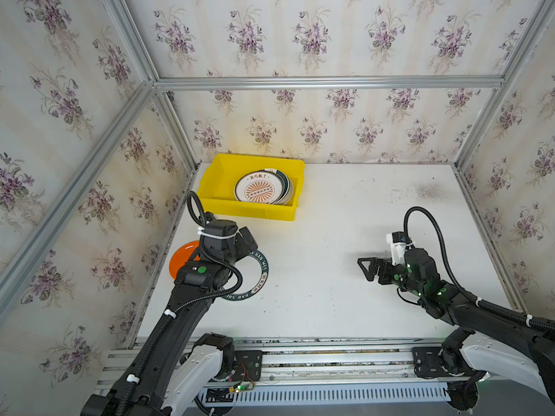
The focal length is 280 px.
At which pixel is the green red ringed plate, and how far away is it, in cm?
(286, 194), 106.7 cm
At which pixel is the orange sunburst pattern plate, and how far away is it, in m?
(260, 187), 1.080 m
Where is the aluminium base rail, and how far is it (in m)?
(352, 356), 0.768 m
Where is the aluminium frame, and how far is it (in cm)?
(34, 250), 53.1 cm
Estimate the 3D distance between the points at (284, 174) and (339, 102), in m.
0.355
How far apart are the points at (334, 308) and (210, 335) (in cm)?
34.9
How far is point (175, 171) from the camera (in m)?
1.136
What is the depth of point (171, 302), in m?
0.491
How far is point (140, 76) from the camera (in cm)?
91.1
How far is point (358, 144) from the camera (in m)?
1.231
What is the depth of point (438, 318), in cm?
62.9
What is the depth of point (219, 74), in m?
1.016
